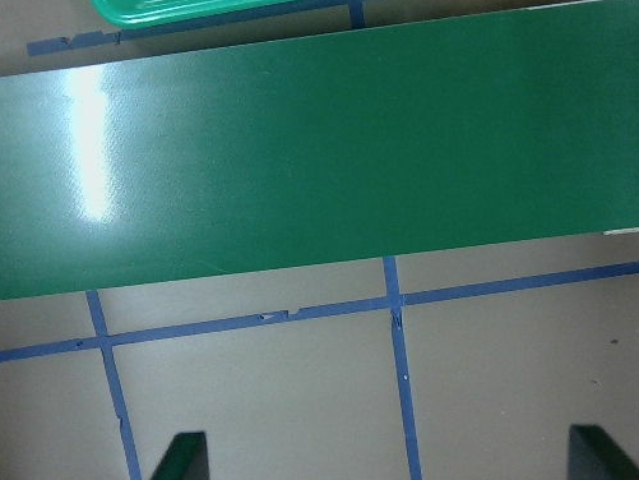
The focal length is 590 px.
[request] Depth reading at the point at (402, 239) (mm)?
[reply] 396
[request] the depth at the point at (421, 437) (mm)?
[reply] 510
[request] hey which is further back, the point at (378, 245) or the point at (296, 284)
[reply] point at (296, 284)
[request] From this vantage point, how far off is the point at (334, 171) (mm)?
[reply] 390
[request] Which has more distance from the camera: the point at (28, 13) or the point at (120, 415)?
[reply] point at (120, 415)
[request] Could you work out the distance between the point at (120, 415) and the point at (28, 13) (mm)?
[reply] 333
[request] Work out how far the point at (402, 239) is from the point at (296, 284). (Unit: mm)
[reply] 120
